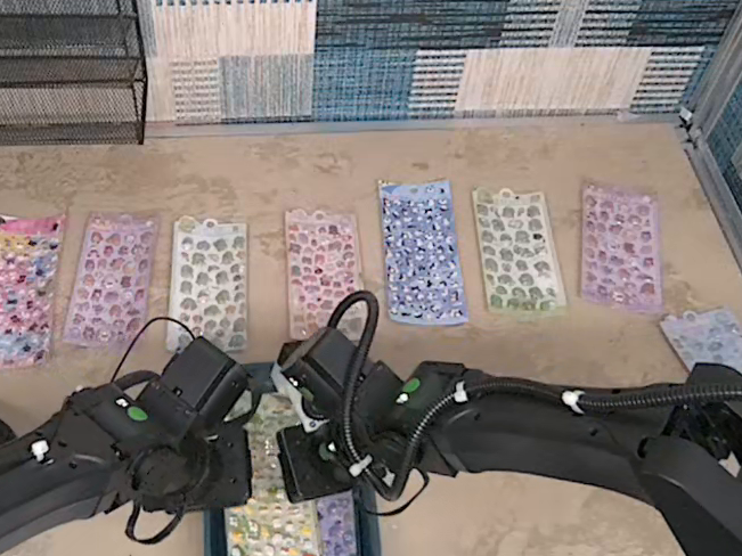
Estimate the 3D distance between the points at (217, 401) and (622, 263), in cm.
62.4
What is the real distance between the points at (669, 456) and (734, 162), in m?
0.866
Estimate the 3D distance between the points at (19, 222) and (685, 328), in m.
0.830
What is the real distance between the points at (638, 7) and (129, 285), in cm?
75.1
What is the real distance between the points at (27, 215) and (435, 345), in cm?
54.7
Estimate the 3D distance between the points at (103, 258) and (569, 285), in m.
0.576
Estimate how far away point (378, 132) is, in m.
1.260
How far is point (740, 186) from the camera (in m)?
1.195
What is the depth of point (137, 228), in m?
1.114
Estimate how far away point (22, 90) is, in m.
1.212
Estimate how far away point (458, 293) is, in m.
1.043
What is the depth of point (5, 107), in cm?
123.5
